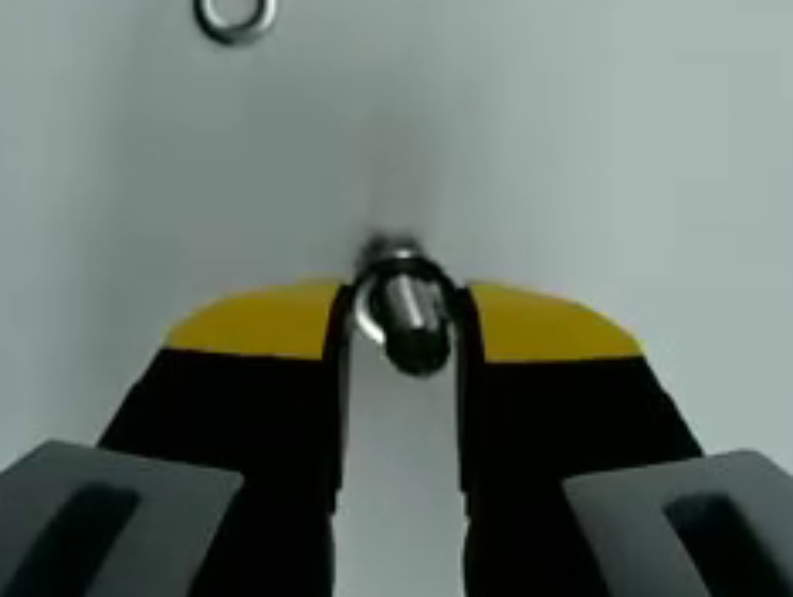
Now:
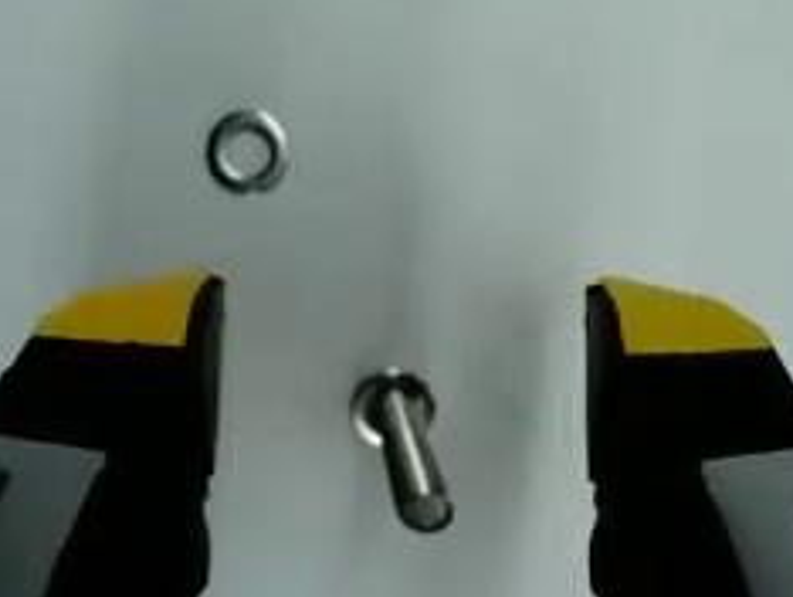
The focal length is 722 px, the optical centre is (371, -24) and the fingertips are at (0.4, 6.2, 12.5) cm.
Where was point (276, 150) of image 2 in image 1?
out of view
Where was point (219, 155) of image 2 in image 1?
[205, 4]
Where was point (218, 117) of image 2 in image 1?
out of view
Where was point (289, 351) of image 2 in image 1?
[281, 218]
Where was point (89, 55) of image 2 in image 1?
out of view
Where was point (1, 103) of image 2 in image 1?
out of view
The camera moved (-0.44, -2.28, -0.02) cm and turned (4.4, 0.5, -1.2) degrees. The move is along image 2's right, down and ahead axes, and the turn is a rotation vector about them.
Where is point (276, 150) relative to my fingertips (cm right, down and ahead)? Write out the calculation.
Same point in image 1: out of view, so can't triangulate
Depth ≈ 16.2 cm
Right of the camera = (x - centre x) * depth / focal length = (276 - 371) * 16.2 / 722 = -2.1 cm
Down from the camera = (y - centre y) * depth / focal length = (150 - (-24)) * 16.2 / 722 = 3.9 cm
Offset = (right, down, depth) - fingertips = (-2.1, 3.9, 16.2) - (0.4, 6.2, 12.5) = (-2.5, -2.3, 3.7) cm
Between the fingers? no
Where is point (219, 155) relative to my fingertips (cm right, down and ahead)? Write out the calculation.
Same point in image 1: (205, 4)
Lens distortion: small
Without the rotation = (205, 4) rotated by (-4.4, -0.5, 1.2) degrees = (196, 56)
Shift in y = 56 - 155 = -99 px
Pixels from centre = 56 - (-24) = 80 px
Depth = (focal length * move down - pixels from centre * move ahead) / shift = (722 * (-2.28) - 80 * (-0.02)) / (-99) = (-1646.16 - (-1.6)) / (-99) = -1644.56 / (-99) = 16.6 cm
Right of the camera ≈ -3.6 cm
Down from the camera ≈ 4.3 cm
Offset = (right, down, depth) - fingertips = (-3.6, 4.3, 16.6) - (0.4, 6.2, 12.5) = (-4.0, -1.9, 4.1) cm
Between the fingers? no
